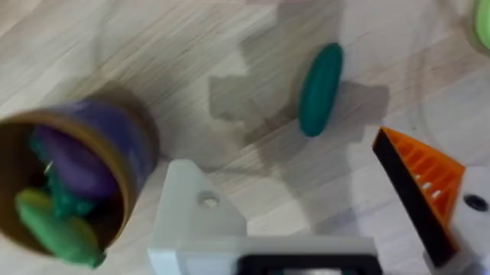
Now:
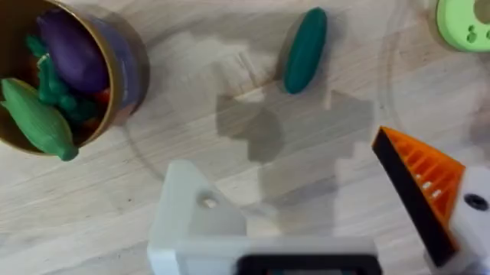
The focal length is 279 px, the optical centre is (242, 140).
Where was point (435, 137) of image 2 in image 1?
[476, 152]
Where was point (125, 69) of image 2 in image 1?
[135, 154]
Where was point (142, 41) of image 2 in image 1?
[145, 104]
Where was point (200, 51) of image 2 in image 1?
[207, 103]
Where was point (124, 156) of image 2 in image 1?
[151, 216]
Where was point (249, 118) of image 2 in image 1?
[270, 163]
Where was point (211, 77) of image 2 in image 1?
[224, 128]
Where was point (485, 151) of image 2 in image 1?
out of view
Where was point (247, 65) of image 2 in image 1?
[260, 110]
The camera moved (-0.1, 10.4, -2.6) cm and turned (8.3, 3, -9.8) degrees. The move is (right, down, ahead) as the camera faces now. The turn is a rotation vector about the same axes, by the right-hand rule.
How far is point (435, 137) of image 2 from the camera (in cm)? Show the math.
Same point in image 1: (476, 152)
Lens distortion: small
Without the rotation = (476, 152) rotated by (-8.3, -3, 9.8) degrees = (449, 230)
Disparity in y = 230 - 137 = 93 px
Pixels from centre = 230 - 140 = 90 px
Depth = (focal length × move down - pixels from centre × move ahead) / disparity = (279 × 10.4 - 90 × (-2.6)) / 93 = (2901.6 - (-234)) / 93 = 3135.6 / 93 = 33.7 cm
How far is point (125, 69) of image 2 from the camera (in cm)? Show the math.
Same point in image 1: (135, 154)
Lens distortion: small
Without the rotation = (135, 154) rotated by (-8.3, -3, 9.8) degrees = (112, 175)
Disparity in y = 175 - 69 = 106 px
Pixels from centre = 175 - 140 = 35 px
Depth = (focal length × move down - pixels from centre × move ahead) / disparity = (279 × 10.4 - 35 × (-2.6)) / 106 = (2901.6 - (-91)) / 106 = 2992.6 / 106 = 28.2 cm
